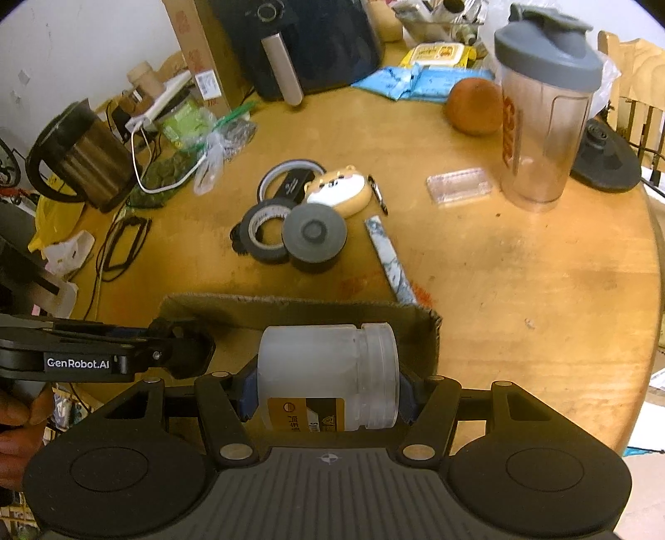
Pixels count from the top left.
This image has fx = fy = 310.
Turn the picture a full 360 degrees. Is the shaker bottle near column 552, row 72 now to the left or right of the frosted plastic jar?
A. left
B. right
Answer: B.
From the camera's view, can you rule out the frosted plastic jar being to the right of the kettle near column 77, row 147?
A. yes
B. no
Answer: B.
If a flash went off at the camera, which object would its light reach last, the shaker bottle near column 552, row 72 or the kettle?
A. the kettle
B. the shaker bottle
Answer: A.
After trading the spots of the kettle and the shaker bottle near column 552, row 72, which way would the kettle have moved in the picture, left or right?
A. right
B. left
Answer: A.
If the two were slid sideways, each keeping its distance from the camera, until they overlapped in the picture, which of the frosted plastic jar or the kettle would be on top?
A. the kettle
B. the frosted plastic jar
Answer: B.
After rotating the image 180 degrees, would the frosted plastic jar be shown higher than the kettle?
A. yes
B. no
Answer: A.
